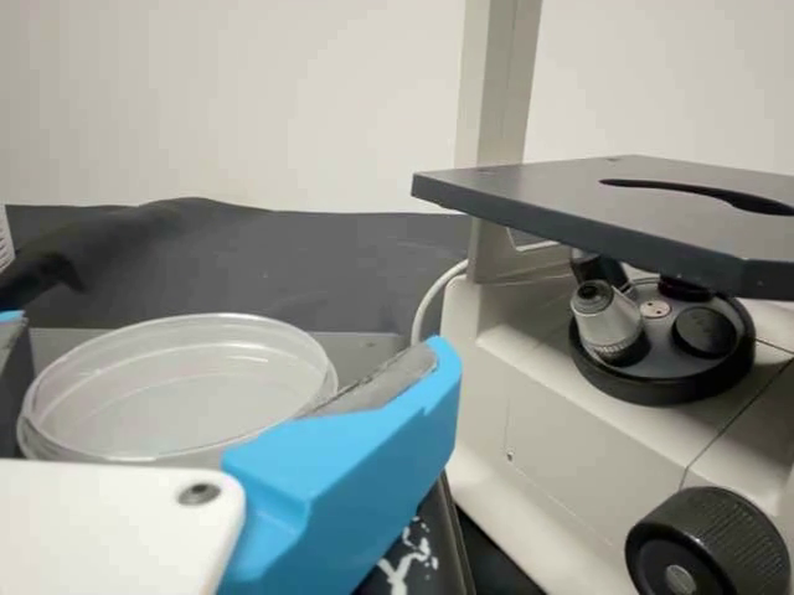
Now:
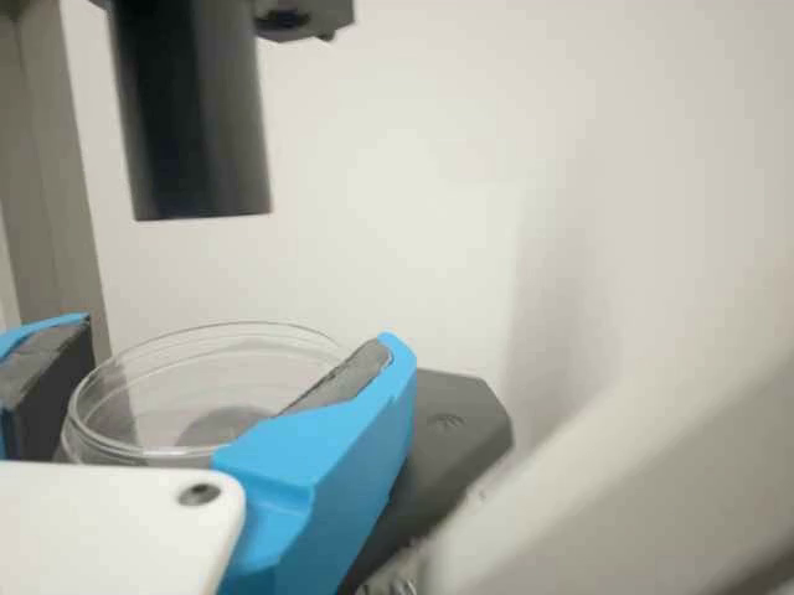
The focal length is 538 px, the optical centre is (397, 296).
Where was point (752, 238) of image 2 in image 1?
out of view
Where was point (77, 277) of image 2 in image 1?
[490, 128]
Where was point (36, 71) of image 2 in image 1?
out of view
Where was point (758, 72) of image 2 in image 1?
out of view
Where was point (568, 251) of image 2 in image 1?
out of view
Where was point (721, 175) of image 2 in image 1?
out of view
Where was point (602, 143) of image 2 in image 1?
out of view
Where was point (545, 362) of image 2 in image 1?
out of view
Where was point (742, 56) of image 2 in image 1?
out of view
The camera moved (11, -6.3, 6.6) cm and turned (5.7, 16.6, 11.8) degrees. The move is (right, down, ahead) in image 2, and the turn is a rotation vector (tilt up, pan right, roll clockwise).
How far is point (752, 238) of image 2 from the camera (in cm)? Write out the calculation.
Same point in image 1: out of view, so can't triangulate
Depth ≈ 27.5 cm
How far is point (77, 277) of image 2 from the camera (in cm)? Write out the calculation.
Same point in image 1: (490, 128)
Lens distortion: small
With the camera's turn undone = (490, 128) rotated by (-5.7, -16.6, -11.8) degrees = (303, 186)
Shift in x = 303 - 77 = 226 px
Pixels from centre = 303 - 397 = -94 px
Depth = (focal length * move right - pixels from centre * move ahead) / shift = (538 * 11 - (-94) * 6.6) / 226 = (5918 - (-620.4)) / 226 = 6538.4 / 226 = 28.9 cm
